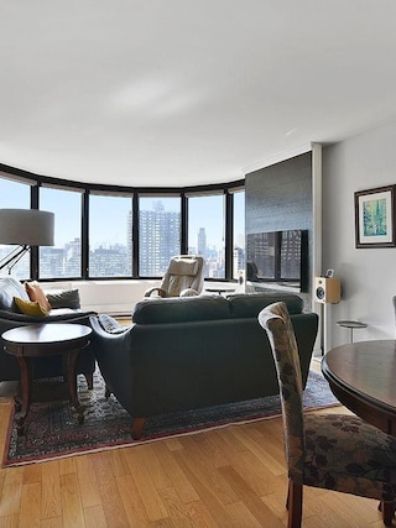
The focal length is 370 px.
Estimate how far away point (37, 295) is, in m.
4.102
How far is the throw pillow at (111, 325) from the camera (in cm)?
288.7
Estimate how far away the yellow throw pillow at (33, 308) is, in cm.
319.3
